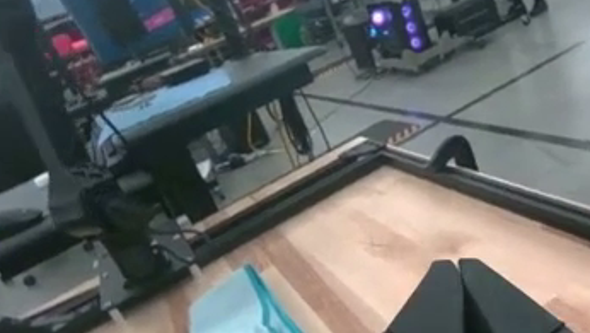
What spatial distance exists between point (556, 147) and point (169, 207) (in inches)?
84.06

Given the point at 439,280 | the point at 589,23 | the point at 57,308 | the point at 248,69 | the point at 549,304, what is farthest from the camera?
the point at 589,23

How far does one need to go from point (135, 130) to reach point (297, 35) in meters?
4.430

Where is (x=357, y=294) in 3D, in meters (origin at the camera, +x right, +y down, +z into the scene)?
(0.064, 0.129, 0.551)

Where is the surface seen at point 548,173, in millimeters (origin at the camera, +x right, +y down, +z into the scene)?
(1174, 29, 2405)

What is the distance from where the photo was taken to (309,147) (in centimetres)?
173.7

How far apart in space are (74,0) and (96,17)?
0.385 ft

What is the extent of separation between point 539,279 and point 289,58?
2.957ft

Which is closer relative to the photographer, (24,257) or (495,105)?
(24,257)

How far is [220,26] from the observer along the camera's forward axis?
5.199ft

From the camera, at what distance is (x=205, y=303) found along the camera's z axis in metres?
0.627

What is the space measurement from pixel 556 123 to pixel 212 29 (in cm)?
203.8

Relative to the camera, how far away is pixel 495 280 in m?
0.087

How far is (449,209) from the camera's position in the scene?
62.3 centimetres

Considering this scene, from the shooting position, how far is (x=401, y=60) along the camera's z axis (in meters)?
4.989

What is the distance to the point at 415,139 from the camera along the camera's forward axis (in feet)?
11.456

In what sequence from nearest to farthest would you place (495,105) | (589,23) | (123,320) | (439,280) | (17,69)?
(439,280)
(17,69)
(123,320)
(495,105)
(589,23)

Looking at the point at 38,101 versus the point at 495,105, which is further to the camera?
the point at 495,105

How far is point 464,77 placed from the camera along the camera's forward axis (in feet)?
13.614

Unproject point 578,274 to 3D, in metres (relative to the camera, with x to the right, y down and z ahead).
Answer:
(0.237, 0.090, 0.426)

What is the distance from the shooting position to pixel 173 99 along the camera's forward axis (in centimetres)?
126.5

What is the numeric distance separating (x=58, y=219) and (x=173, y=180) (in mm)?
406

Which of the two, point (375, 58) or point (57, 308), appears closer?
point (57, 308)
